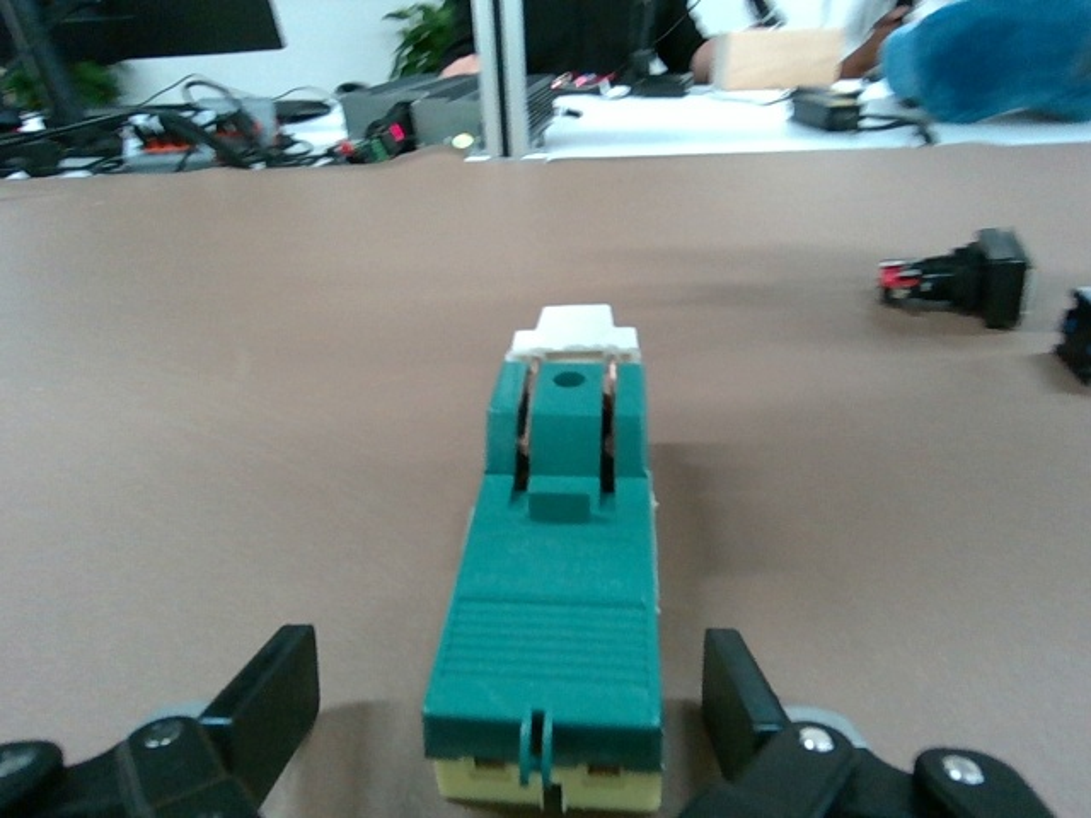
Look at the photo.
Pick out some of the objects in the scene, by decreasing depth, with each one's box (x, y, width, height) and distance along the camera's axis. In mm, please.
- black power adapter: [791, 87, 70, 44]; 783 mm
- blue plush toy: [881, 0, 210, 123]; 743 mm

